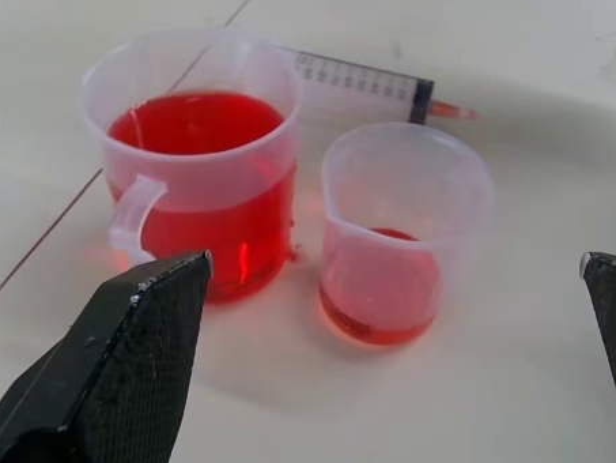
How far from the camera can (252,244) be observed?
0.248 metres

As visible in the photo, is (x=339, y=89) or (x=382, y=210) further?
(x=339, y=89)

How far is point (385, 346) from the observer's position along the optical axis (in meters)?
0.263

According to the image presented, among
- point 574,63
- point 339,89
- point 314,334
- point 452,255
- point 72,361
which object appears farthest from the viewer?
point 574,63

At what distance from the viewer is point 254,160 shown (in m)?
0.209

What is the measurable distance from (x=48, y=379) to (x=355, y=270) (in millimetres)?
171

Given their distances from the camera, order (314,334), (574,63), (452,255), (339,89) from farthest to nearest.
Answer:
(574,63) → (339,89) → (314,334) → (452,255)

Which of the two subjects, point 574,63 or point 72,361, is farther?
point 574,63

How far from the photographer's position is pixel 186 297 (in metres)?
0.090

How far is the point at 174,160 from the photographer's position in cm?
19.7

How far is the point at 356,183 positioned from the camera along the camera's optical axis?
26.8 cm

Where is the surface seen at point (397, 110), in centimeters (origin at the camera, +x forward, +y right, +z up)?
(35.2, 6.0, 8.0)

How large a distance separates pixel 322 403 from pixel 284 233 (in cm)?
8.5

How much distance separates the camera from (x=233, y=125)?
0.872 ft

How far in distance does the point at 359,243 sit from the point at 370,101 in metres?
0.171

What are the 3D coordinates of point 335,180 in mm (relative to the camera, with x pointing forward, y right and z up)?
(246, 13, 23)

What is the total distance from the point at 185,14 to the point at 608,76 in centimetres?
35.9

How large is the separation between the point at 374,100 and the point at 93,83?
0.601ft

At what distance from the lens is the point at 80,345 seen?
67mm

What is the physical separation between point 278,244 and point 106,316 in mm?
195

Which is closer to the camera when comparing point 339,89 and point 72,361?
point 72,361

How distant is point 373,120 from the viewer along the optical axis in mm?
370

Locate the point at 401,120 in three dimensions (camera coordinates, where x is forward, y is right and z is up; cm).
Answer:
(35.6, 6.3, 7.4)
